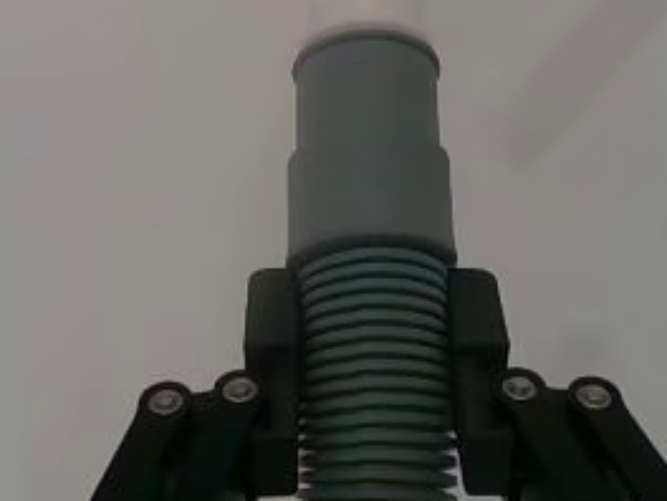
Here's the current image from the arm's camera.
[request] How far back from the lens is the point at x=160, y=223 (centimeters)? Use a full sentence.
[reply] The camera sees the point at x=160, y=223 at a depth of 35 centimeters.
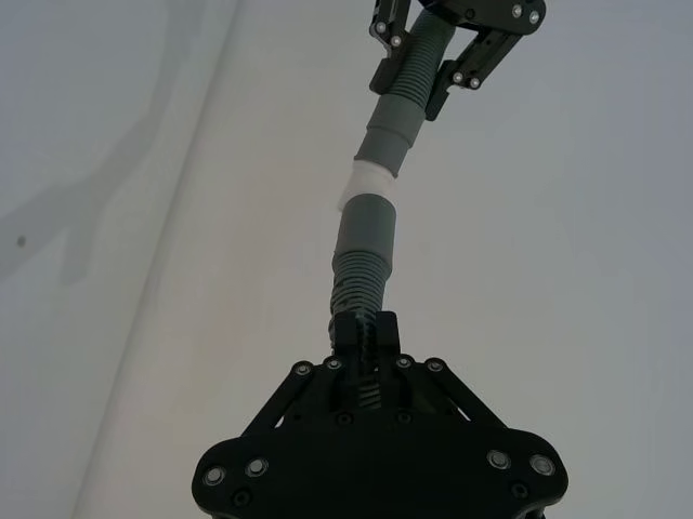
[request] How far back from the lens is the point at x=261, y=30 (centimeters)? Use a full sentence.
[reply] The camera sees the point at x=261, y=30 at a depth of 44 centimeters.
